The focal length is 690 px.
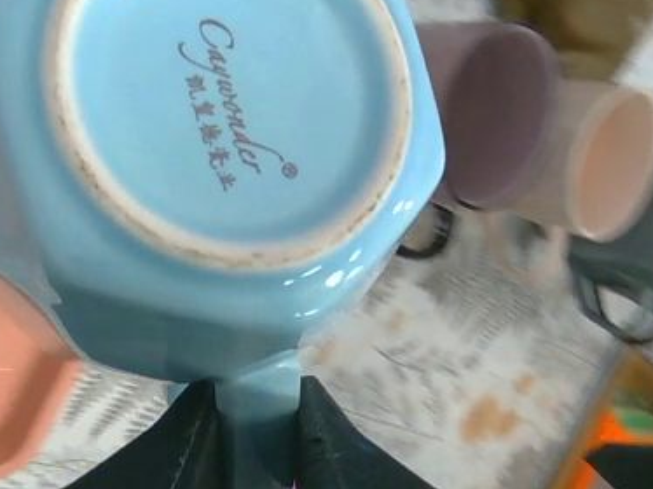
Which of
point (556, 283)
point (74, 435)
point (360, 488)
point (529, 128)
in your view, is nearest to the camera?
point (360, 488)

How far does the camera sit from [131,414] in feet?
1.178

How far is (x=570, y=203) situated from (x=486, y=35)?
4.63 inches

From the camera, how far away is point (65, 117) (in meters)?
0.098

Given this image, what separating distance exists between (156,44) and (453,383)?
459mm

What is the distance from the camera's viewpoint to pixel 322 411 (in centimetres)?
11.2

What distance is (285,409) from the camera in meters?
0.121

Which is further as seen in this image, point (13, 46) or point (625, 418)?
point (625, 418)

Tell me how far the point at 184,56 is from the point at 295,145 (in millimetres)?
23

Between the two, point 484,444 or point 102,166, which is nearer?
point 102,166

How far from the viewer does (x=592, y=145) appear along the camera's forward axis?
446 mm

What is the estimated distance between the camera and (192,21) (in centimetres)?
11.2

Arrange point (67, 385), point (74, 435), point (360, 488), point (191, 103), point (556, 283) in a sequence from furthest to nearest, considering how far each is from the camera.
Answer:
1. point (556, 283)
2. point (74, 435)
3. point (67, 385)
4. point (191, 103)
5. point (360, 488)

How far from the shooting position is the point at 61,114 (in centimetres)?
9.8

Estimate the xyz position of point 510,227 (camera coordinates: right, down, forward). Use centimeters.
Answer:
(13.3, -1.1, 51.5)

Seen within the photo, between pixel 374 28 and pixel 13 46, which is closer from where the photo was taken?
pixel 13 46

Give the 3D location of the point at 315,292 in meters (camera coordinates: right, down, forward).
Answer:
(-0.002, 0.008, 0.110)

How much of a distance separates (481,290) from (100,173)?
0.445m

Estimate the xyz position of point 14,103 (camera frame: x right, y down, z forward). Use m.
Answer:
(-0.045, -0.020, 0.096)

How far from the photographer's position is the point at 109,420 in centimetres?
35.1

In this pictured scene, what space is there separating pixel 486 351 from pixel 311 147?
45.8cm

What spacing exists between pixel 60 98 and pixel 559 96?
35.8cm

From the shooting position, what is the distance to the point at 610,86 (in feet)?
1.302
